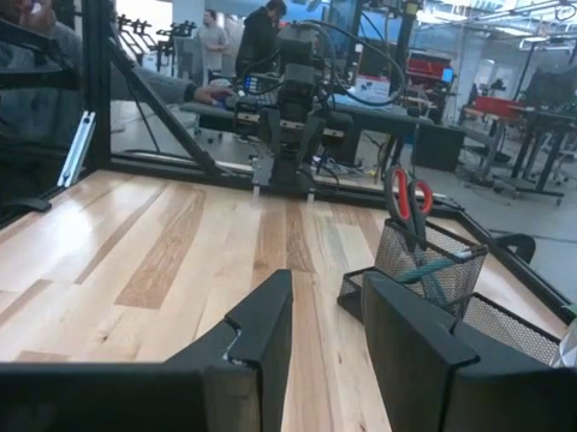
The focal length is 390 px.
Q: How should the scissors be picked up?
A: Grip them by the handles and lift them straight up, keeping the blades pointing down.
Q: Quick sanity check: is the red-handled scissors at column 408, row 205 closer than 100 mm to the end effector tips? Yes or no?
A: no
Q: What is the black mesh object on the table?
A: A desk organizer
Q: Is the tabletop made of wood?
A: Yes, the tabletop has a light wood surface.
